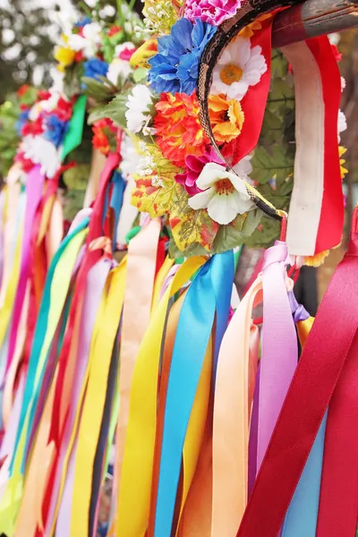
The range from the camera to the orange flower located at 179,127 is 656 millimetres.
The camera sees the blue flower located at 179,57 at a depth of 617 millimetres.
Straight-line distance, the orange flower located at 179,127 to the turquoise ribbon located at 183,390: 214 millimetres.
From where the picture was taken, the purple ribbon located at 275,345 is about 578 millimetres away.
